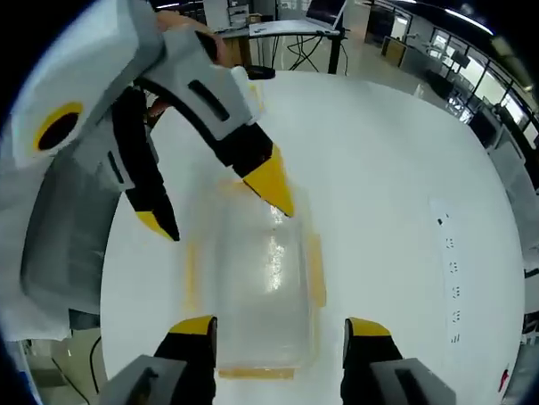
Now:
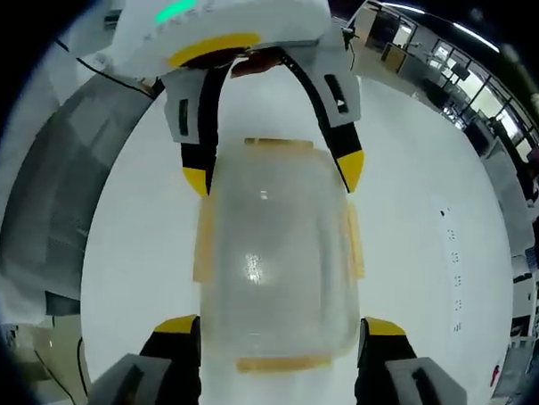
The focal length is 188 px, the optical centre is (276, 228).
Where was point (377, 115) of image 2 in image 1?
[370, 122]
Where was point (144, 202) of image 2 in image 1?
[150, 232]
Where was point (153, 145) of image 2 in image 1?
hidden
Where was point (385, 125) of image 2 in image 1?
[378, 132]
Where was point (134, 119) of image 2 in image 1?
hidden
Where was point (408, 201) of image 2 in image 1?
[400, 213]
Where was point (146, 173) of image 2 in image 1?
hidden
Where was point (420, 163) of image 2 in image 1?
[417, 169]
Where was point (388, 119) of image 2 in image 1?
[382, 125]
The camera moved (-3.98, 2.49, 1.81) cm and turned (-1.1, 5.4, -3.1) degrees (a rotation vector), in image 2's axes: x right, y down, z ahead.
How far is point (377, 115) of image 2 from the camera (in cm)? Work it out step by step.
Same point in image 1: (370, 122)
Lens distortion: too large to triangulate
Estimated depth ≈ 31.2 cm
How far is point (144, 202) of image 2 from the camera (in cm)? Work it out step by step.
Same point in image 1: (150, 232)
Lens distortion: too large to triangulate
Estimated depth ≈ 20.1 cm
